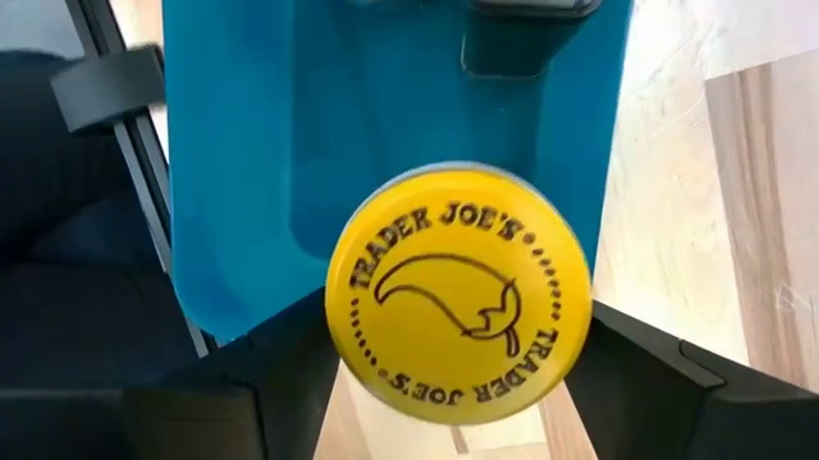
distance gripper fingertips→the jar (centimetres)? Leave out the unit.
3.7
